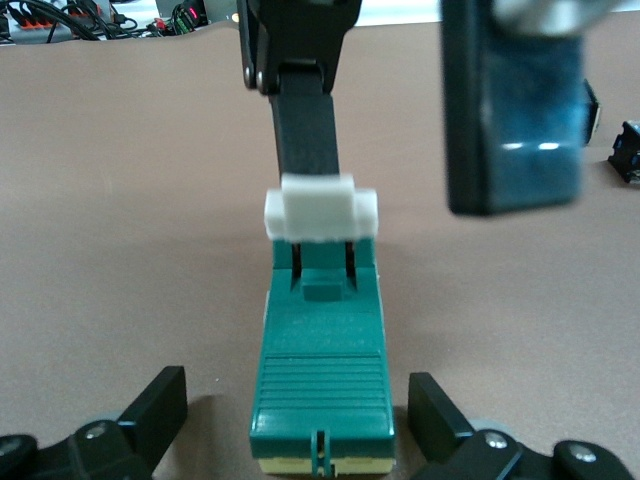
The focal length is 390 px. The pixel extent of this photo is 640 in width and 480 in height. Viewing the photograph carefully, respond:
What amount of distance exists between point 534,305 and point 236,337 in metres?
0.137

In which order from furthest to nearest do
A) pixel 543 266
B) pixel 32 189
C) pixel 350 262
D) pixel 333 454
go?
pixel 32 189 → pixel 543 266 → pixel 350 262 → pixel 333 454

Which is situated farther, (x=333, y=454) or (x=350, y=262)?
(x=350, y=262)

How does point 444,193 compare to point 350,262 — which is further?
point 444,193

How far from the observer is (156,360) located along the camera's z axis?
6.48 inches

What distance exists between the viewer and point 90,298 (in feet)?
0.635

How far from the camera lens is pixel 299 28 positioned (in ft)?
0.433

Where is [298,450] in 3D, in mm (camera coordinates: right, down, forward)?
(-7, 60, 112)

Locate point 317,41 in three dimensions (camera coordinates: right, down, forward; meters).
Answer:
(-0.002, -0.072, 0.137)

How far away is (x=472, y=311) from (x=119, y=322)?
165mm

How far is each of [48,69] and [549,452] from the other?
0.641m

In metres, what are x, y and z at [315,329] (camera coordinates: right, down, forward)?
(-0.003, 0.030, 0.135)

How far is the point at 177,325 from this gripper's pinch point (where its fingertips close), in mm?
64

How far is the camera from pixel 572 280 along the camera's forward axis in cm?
19.0

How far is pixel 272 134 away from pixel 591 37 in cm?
47.7

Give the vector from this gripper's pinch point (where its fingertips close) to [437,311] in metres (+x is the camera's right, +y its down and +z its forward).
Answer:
(0.063, -0.031, 0.014)

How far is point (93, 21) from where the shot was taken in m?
0.642

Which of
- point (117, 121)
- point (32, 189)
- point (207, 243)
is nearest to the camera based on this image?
point (207, 243)

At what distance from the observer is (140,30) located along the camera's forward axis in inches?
25.85

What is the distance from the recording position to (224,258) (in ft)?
0.694

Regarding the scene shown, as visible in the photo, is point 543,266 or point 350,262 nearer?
point 350,262

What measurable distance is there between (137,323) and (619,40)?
63.8 centimetres

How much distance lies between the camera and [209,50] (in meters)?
0.534

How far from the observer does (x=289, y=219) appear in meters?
0.137

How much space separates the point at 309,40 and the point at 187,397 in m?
0.141

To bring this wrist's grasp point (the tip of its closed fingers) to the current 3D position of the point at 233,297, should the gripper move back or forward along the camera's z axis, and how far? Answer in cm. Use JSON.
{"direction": "forward", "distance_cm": 2.6}

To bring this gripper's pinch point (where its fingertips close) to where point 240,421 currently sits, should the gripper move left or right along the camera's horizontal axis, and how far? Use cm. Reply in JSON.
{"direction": "left", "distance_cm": 2.0}
